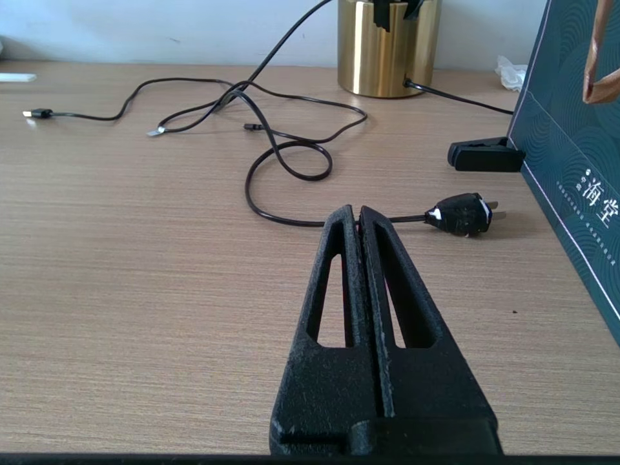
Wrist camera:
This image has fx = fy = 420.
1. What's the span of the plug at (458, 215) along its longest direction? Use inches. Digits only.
1.9
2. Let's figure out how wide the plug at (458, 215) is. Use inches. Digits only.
1.2
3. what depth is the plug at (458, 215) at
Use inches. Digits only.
11.4
